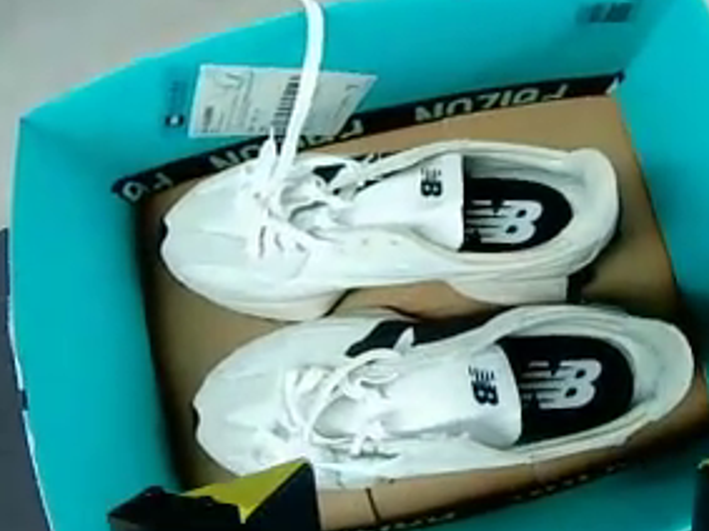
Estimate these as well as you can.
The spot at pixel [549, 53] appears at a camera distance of 30 centimetres.
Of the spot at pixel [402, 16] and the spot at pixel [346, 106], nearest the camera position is the spot at pixel [402, 16].
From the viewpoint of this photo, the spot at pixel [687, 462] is 25 centimetres away.
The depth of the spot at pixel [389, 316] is 33 centimetres.
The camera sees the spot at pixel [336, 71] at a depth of 30 centimetres.
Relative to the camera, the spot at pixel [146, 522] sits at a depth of 7 centimetres.
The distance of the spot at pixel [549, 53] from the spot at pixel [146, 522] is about 33 centimetres.
